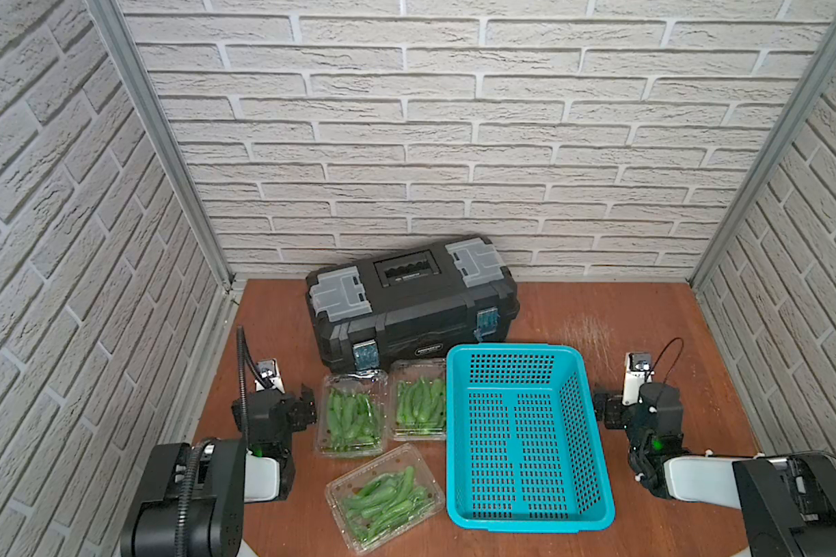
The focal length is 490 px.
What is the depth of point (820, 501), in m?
0.507
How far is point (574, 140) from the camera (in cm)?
99.2
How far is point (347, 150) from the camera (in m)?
1.014
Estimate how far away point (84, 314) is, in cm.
77.0
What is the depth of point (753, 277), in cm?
106.3
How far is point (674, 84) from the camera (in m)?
0.903
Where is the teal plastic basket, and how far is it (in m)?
(524, 445), 0.949 m
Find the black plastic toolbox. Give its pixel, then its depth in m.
(417, 304), 0.956 m
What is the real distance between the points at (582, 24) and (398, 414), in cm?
76.2
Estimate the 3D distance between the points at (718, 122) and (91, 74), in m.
1.109
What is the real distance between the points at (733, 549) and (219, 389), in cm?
101.1
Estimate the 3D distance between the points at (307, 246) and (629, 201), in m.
0.755
